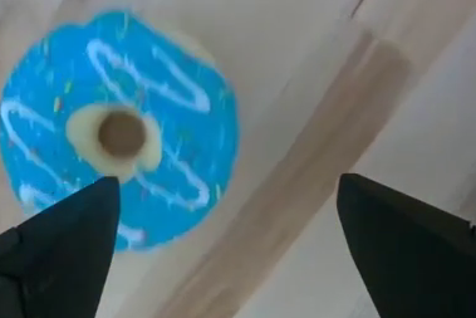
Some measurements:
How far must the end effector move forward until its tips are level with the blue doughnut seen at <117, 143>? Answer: about 3 cm
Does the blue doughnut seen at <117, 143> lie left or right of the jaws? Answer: left
